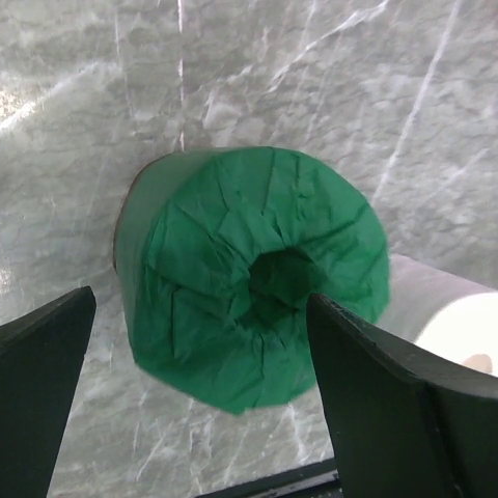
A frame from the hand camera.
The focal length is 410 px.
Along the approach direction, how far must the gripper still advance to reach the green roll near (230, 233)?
I'd say 0.017 m.

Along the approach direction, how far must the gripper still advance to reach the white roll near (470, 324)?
I'd say 0.031 m.

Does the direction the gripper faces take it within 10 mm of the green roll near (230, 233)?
No

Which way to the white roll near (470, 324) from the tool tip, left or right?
Right, that's it.

